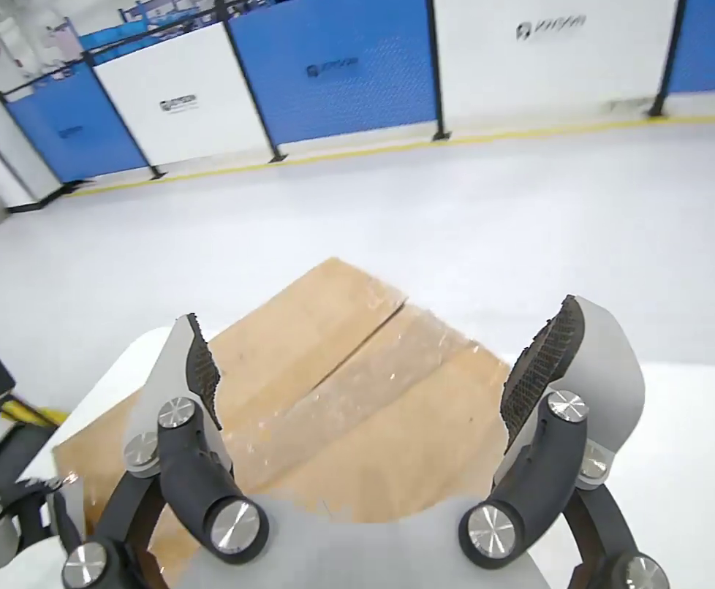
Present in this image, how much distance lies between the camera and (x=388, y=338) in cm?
29.1

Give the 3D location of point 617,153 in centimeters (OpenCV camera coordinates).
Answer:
(148.6, -81.5, 187.7)

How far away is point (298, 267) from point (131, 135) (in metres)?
2.508

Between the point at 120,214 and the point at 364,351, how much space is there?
3348 mm

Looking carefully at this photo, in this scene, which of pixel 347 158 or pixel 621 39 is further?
pixel 347 158

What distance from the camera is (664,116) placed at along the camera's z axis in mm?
2053

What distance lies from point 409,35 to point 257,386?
8.434 feet

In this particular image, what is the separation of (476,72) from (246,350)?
2.585 metres

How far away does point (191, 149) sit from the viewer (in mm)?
3152

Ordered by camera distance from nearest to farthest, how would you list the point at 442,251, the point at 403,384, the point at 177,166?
the point at 403,384 → the point at 442,251 → the point at 177,166

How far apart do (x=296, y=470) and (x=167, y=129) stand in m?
3.598

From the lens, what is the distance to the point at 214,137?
301.2 cm

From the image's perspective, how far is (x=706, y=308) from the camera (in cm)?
107.2

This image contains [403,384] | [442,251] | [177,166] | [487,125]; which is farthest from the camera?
[177,166]

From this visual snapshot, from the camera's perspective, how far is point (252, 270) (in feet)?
6.211

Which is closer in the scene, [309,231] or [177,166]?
[309,231]

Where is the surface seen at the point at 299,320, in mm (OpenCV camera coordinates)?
(-58, 26, 333)

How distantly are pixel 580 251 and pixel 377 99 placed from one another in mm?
1821

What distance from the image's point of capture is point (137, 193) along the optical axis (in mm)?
3205

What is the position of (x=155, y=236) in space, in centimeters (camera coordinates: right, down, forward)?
(-140.9, -39.1, 248.1)

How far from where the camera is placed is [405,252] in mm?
1690

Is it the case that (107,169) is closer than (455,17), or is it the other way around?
(455,17)

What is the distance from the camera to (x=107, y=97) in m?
2.950
